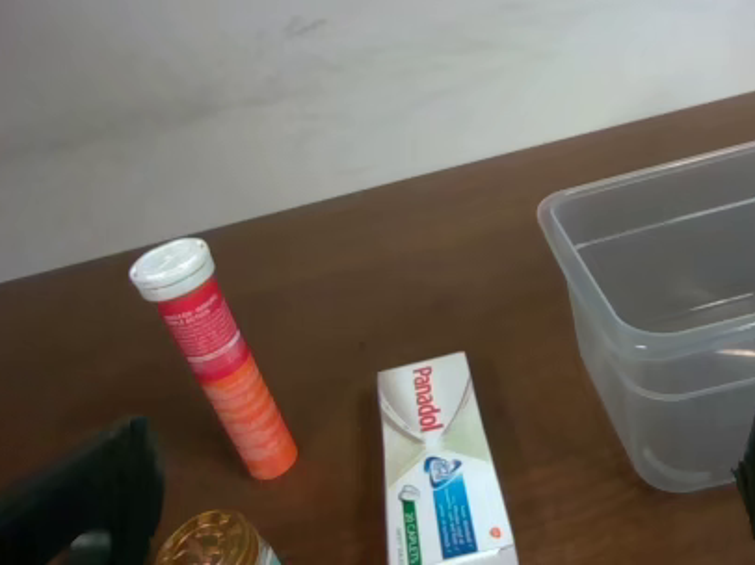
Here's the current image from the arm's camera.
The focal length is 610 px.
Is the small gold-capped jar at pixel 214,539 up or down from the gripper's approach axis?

down

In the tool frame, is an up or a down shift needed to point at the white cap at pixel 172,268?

down

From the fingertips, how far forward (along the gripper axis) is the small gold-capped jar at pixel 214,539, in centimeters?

about 8.5 cm

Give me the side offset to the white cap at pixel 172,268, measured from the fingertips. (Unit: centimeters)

left: 11.9 cm

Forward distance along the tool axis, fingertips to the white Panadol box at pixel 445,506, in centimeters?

about 10.7 cm

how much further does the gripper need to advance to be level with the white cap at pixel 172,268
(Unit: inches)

about 5.9 in

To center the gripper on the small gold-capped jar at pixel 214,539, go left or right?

left

